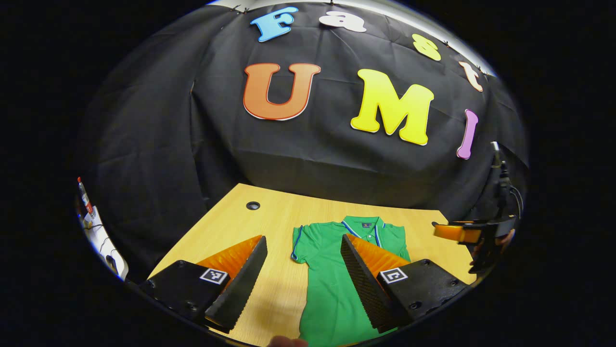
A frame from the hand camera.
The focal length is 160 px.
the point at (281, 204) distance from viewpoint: 57 centimetres
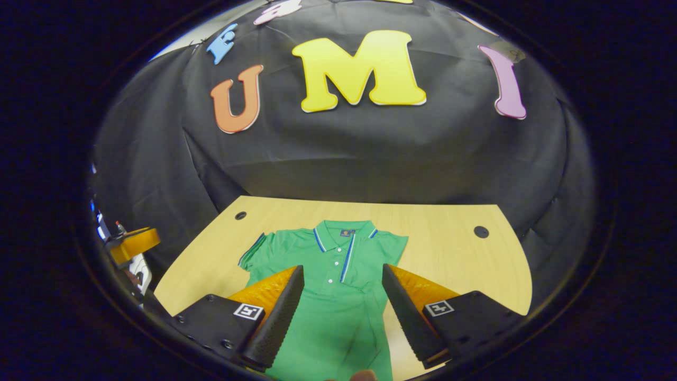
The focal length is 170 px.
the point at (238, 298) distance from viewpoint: 8 centimetres
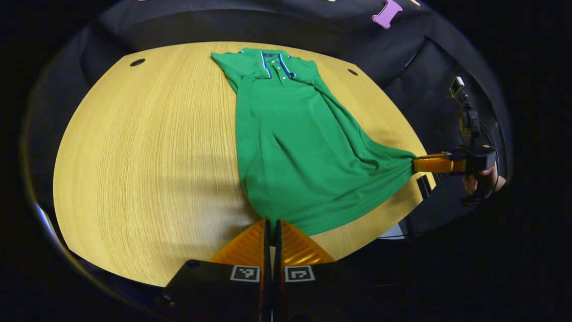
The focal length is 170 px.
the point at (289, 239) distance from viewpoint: 11 centimetres
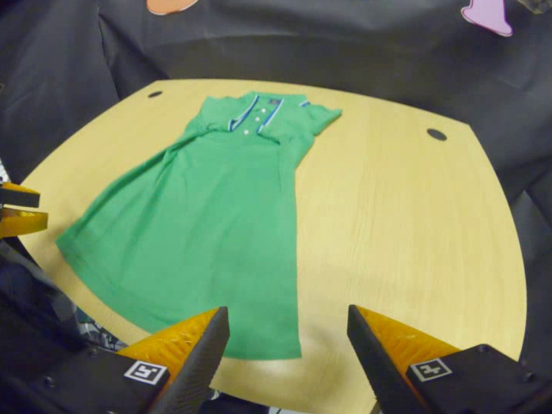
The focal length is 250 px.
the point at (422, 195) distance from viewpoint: 33 centimetres
